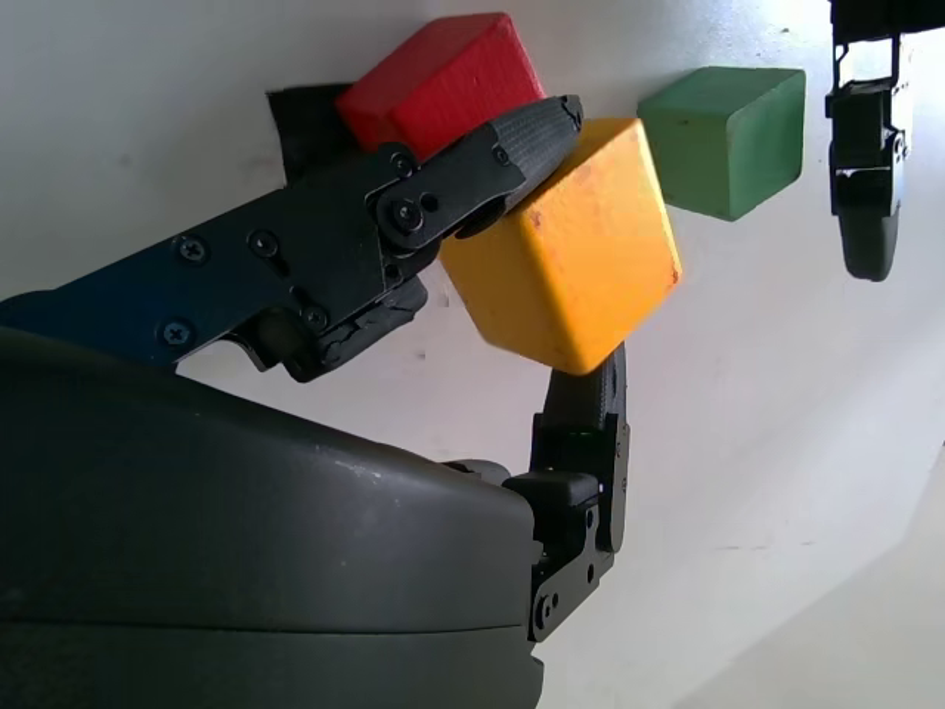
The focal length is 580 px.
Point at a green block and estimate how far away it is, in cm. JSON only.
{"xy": [727, 126], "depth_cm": 21.5}
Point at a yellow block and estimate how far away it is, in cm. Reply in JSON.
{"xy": [563, 279], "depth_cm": 12.6}
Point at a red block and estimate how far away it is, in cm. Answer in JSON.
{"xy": [461, 73], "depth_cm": 14.9}
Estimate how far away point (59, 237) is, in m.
0.166
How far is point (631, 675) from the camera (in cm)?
43.8
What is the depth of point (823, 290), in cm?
36.7
